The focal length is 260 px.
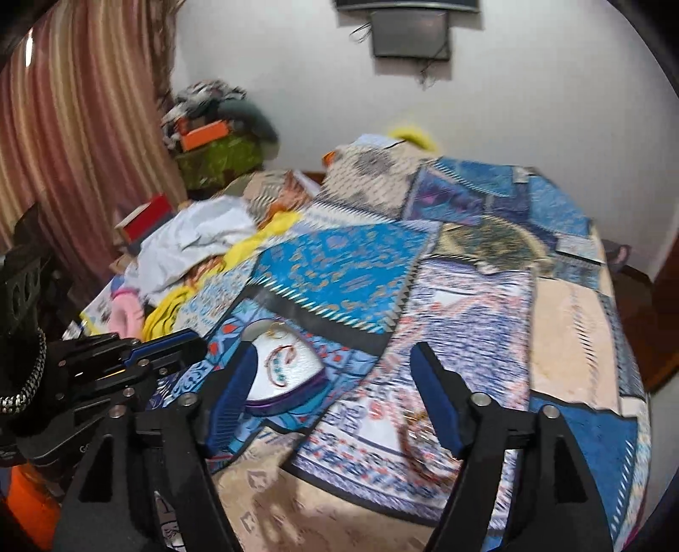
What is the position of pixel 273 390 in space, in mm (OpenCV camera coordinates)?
(-54, 103, 229)

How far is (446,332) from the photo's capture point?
0.243 meters

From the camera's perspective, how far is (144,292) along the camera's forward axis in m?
0.630

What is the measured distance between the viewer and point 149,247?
2.413 ft

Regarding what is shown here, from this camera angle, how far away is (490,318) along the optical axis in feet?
0.764

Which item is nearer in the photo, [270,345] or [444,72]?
[270,345]

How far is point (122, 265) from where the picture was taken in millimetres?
967

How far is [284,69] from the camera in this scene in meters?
1.213

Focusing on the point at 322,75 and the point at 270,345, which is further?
the point at 322,75

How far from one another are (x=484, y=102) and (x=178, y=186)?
6.441 ft

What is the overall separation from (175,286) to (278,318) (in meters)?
0.504

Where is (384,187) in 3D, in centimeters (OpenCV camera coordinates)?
(13.0, -22.7, 59.7)

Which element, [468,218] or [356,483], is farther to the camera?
[468,218]

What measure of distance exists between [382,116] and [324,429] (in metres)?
1.517

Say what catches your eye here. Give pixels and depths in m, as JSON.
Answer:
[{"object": "jewelry box", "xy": [292, 382], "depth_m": 0.232}, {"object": "patchwork bedspread", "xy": [488, 306], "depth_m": 0.248}]

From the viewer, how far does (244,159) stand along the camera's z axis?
1524 millimetres

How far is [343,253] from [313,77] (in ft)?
4.660

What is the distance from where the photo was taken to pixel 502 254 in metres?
0.396
